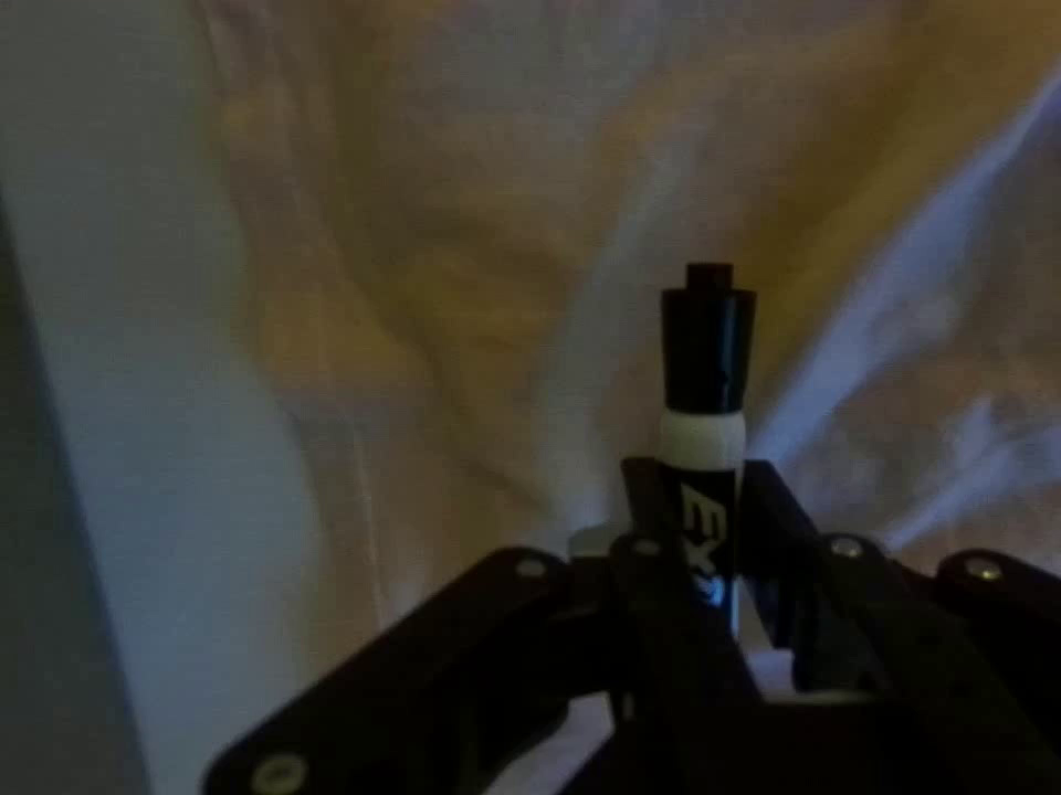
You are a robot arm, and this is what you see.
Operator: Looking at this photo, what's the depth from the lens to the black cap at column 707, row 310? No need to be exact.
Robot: The black cap at column 707, row 310 is at a depth of 14 cm.
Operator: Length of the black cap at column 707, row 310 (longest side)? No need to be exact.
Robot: Measured end to end, the black cap at column 707, row 310 is approximately 3 cm.
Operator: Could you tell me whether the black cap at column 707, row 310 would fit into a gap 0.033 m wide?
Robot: yes
